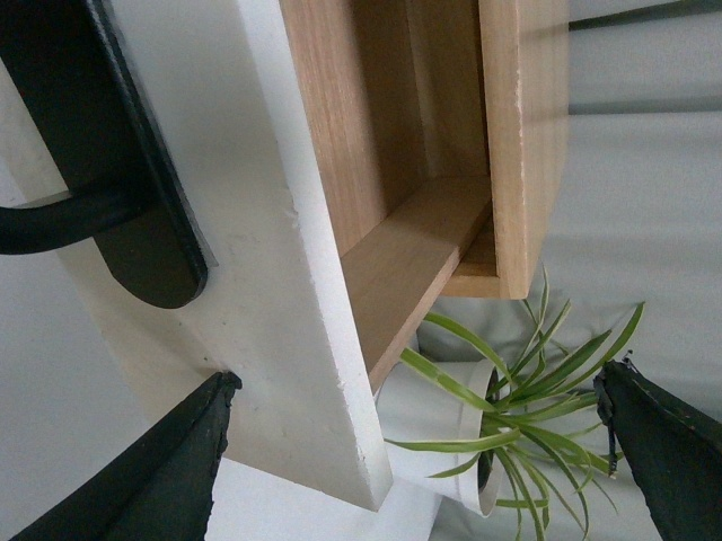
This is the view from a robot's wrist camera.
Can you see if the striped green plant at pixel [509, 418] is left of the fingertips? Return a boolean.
False
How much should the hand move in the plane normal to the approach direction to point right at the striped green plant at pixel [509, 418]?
14.7 centimetres right and 29.8 centimetres down.
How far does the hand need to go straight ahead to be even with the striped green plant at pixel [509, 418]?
25.9 centimetres.
